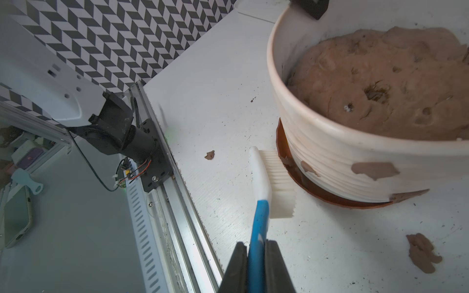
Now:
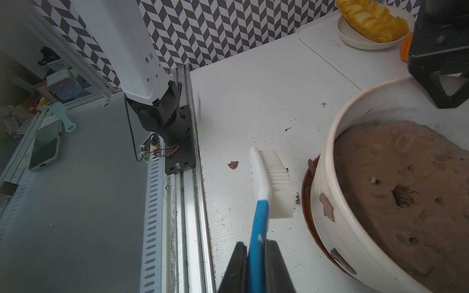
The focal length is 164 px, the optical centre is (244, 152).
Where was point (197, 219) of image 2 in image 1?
[189, 222]
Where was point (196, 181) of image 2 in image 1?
[178, 186]
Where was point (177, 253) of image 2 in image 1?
[179, 264]
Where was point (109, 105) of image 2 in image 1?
[71, 151]
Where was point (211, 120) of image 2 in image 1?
[177, 123]
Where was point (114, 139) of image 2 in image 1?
[85, 181]
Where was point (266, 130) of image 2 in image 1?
[232, 110]
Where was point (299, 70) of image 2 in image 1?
[247, 42]
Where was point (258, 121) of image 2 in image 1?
[222, 104]
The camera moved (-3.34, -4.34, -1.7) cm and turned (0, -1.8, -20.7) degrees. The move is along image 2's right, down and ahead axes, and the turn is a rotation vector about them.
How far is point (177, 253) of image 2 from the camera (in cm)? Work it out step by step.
Match in image 1: (179, 264)
Lens distortion: small, but non-square pixels can throw off triangulation
Estimated depth ~ 28.8 cm
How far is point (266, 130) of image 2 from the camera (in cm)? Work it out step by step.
Match in image 1: (232, 110)
Lens distortion: small
Without the rotation = (232, 110) rotated by (0, 1.8, 20.7) degrees = (253, 109)
Disparity in y = 109 - 130 = -21 px
Pixels from centre = 109 - 152 = -43 px
Depth = (focal length * move down - pixels from centre * move ahead) / disparity = (164 * (-4.34) - (-43) * (-1.7)) / (-21) = (-711.76 - 73.1) / (-21) = -784.86 / (-21) = 37.4 cm
